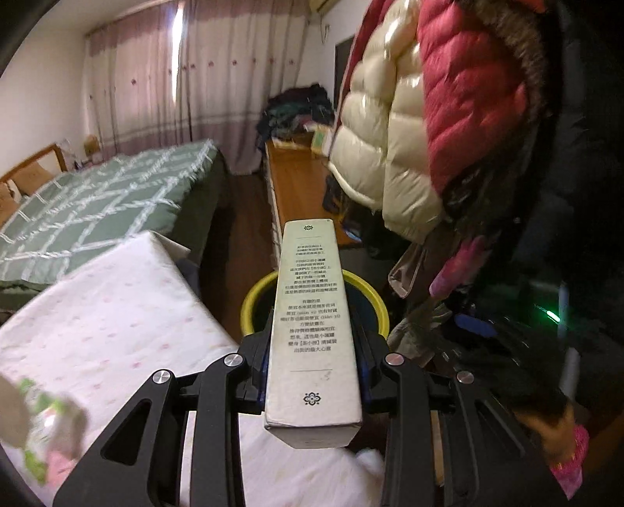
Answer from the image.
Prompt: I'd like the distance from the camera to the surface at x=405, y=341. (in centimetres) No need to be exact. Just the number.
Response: 58

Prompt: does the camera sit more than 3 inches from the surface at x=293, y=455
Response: Yes.

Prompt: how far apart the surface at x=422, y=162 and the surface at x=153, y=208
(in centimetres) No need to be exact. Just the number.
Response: 99

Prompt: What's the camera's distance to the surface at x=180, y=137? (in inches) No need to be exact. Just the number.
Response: 94

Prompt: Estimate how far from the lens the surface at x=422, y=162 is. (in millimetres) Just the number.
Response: 338

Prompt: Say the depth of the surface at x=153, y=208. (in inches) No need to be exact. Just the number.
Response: 33

